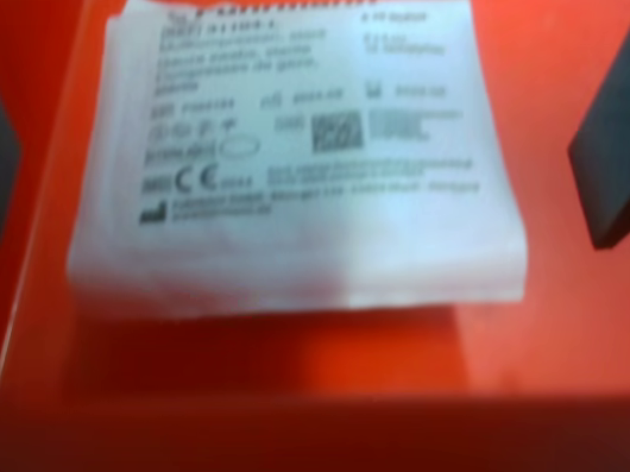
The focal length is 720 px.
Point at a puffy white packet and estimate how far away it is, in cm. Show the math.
Position in the image: (293, 157)
Edge pixels: (89, 158), (501, 158)
Apparent span = 501 - 89 = 412 px
True span ≈ 6.9 cm
Depth = focal length × true span / apparent span = 720 × 6.9 / 412 = 12.1 cm
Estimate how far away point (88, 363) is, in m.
0.129
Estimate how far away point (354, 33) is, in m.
0.134
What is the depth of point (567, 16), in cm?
18.1
